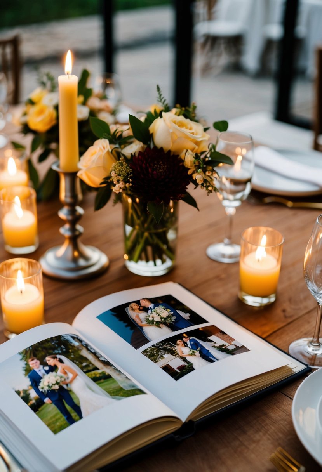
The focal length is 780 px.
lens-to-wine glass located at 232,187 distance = 114.7 cm
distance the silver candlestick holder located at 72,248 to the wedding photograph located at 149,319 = 21.6 cm
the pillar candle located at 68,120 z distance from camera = 105.2 cm
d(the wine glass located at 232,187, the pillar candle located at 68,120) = 26.2 cm
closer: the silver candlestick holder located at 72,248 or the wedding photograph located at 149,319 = The wedding photograph
